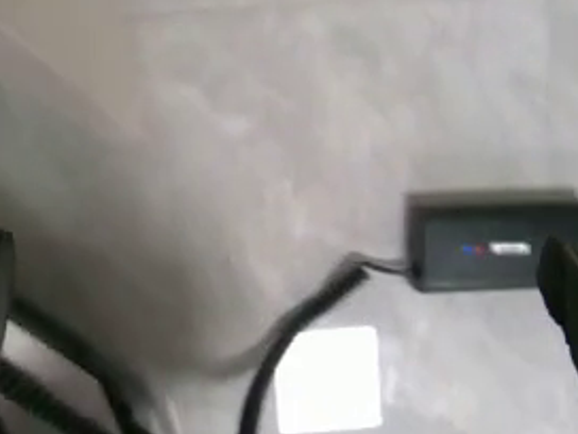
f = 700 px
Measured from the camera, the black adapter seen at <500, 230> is 80.3 cm away.
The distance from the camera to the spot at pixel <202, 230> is 79.7 cm.
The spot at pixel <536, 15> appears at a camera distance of 83.0 cm.
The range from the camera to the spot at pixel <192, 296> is 80.2 cm.
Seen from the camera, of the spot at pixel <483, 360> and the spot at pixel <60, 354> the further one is the spot at pixel <483, 360>.
